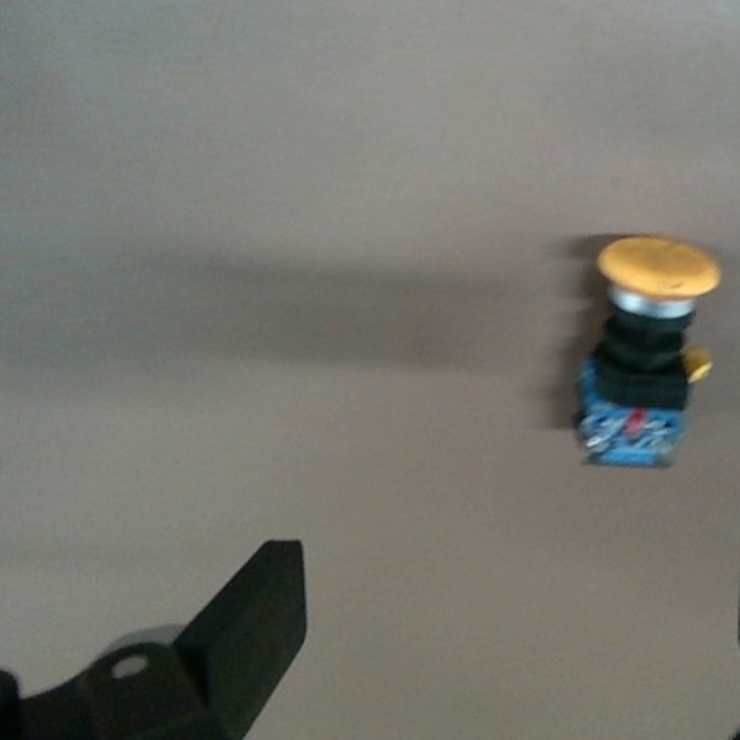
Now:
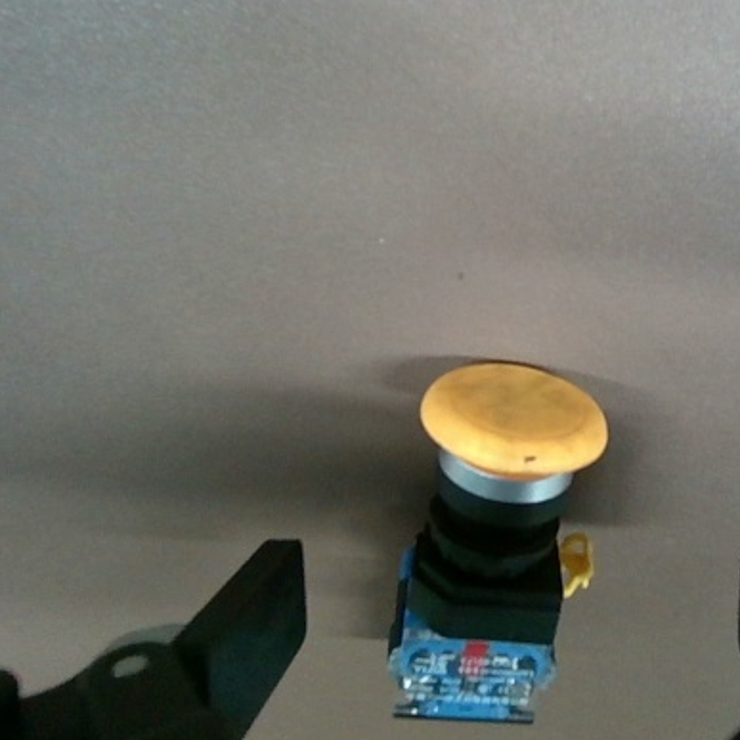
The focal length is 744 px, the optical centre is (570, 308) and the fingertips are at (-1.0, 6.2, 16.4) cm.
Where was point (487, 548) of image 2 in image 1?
[643, 348]
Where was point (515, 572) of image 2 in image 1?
[660, 365]
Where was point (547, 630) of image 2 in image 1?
[681, 402]
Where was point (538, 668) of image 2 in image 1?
[676, 428]
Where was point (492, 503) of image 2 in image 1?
[646, 319]
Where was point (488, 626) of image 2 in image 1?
[645, 399]
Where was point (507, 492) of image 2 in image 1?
[657, 310]
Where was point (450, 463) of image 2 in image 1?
[620, 294]
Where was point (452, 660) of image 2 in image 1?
[622, 423]
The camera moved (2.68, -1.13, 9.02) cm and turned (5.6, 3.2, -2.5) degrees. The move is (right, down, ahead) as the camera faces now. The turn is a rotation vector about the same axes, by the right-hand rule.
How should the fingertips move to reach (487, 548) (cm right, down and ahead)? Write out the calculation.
Match in image 1: (643, 348)
Lens distortion: small
Corrected for the turn = (643, 348) rotated by (-5.6, -3.2, 2.5) degrees = (598, 424)
Shift in y = 424 − 548 = -124 px
Pixels from centre = 424 − 308 = 116 px
Depth = (focal length × move down − pixels from centre × move ahead) / shift = (744 × (-1.13) − 116 × 9.02) / (-124) = (-840.72 − 1046.32) / (-124) = -1887.04 / (-124) = 15.2 cm
Right of the camera = (x − centre x) × depth / focal length = (487 − 570) × 15.2 / 744 = -1.7 cm
Down from the camera = (y − centre y) × depth / focal length = (548 − 308) × 15.2 / 744 = 4.9 cm
From the fingertips = (right, down, depth) − fingertips = (-1.7, 4.9, 15.2) − (-1.0, 6.2, 16.4) = (-0.7, -1.3, -1.2) cm
Would closing now pinch that exact spot? maybe
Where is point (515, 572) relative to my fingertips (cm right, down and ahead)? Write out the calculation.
Match in image 1: (660, 365)
Lens distortion: small
Corrected for the turn = (660, 365) rotated by (-5.6, -3.2, 2.5) degrees = (615, 441)
Shift in y = 441 − 572 = -131 px
Pixels from centre = 441 − 308 = 133 px
Depth = (focal length × move down − pixels from centre × move ahead) / shift = (744 × (-1.13) − 133 × 9.02) / (-131) = (-840.72 − 1199.66) / (-131) = -2040.38 / (-131) = 15.6 cm
Right of the camera = (x − centre x) × depth / focal length = (515 − 570) × 15.6 / 744 = -1.2 cm
Down from the camera = (y − centre y) × depth / focal length = (572 − 308) × 15.6 / 744 = 5.5 cm
From the fingertips = (right, down, depth) − fingertips = (-1.2, 5.5, 15.6) − (-1.0, 6.2, 16.4) = (-0.2, -0.7, -0.8) cm
Would closing now pinch that exact spot? yes
